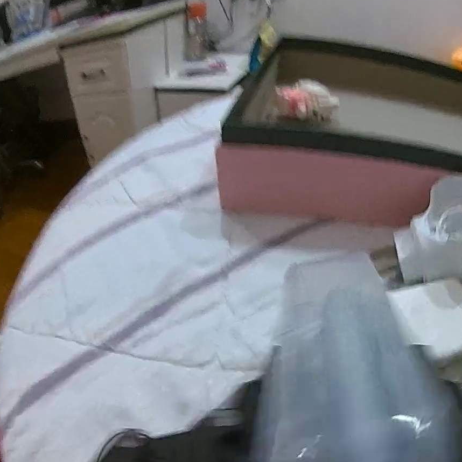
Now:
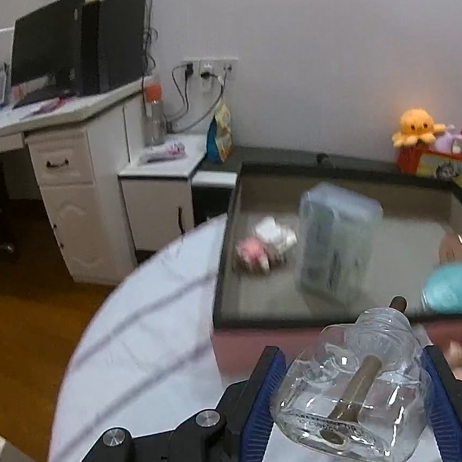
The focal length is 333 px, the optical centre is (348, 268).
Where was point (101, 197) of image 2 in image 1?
[136, 110]
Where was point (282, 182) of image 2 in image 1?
[323, 59]
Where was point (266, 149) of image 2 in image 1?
hidden
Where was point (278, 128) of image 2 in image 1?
hidden
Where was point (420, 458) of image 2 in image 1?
[457, 332]
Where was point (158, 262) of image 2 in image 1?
[178, 119]
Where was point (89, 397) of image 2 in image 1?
[67, 234]
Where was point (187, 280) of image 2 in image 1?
[205, 130]
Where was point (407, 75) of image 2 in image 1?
out of view
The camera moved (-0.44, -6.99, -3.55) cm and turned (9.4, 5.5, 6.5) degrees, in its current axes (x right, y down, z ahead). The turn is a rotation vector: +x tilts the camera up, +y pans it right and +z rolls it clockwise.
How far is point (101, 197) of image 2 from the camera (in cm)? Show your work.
Match in image 1: (136, 110)
Lens distortion: too large to triangulate
Depth ≈ 88.4 cm
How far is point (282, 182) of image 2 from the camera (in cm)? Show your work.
Match in image 1: (323, 59)
Lens distortion: too large to triangulate
Depth ≈ 37.9 cm
